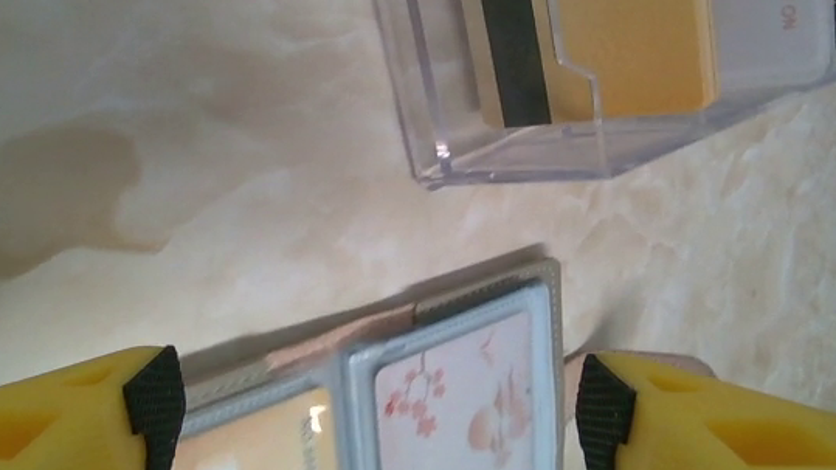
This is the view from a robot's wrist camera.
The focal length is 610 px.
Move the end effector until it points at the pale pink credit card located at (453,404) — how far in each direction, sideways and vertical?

2.0 centimeters to the right, 5.9 centimeters down

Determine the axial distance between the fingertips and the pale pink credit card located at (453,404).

4.8 centimeters

